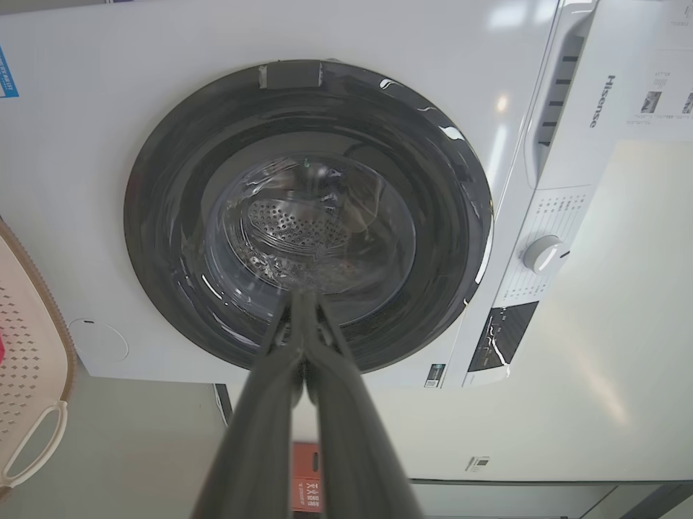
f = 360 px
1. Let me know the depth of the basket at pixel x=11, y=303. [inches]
Roughly 16.4 in
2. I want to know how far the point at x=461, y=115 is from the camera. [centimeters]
Roughly 42.1 cm
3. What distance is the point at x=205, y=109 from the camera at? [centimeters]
Roughly 37.5 cm
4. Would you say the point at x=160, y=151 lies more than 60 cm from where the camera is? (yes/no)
No
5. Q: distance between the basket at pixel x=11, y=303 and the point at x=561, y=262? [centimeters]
Roughly 77.7 cm
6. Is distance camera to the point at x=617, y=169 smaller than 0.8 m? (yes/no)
Yes
